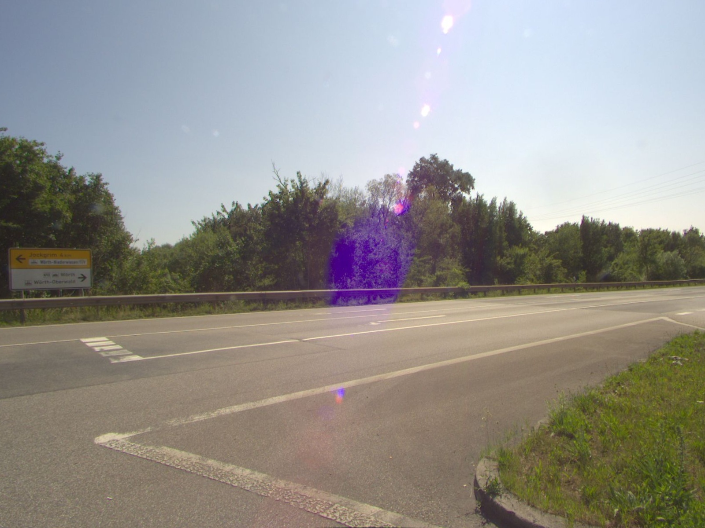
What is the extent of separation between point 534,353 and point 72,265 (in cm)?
1471

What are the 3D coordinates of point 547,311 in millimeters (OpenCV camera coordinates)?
(8260, 1915, 17953)

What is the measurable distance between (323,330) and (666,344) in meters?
7.90

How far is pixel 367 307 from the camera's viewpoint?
1973 cm

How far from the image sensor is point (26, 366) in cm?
723

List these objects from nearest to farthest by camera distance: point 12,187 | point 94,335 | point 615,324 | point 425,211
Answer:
point 94,335, point 615,324, point 12,187, point 425,211

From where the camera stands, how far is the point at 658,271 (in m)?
51.7

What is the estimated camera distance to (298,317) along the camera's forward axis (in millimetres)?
15391

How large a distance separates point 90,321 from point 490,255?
4599 centimetres

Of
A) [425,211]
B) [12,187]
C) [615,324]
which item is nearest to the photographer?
[615,324]

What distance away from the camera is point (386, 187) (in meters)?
52.1

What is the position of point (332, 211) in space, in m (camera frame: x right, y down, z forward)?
(-1.14, -2.86, 24.56)

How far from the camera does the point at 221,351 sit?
8.58 m

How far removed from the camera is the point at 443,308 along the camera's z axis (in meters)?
19.5

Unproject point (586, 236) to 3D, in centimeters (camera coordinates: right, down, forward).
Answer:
(3595, -403, 6524)

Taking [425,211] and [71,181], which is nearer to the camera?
[71,181]

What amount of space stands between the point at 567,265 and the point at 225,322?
59.5 m

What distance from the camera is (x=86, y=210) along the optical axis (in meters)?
20.3

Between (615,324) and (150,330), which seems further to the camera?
(615,324)

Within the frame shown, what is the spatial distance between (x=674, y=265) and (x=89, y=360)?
221 feet

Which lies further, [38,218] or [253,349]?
[38,218]

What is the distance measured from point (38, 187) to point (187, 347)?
13581mm

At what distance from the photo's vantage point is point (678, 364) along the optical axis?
644 cm
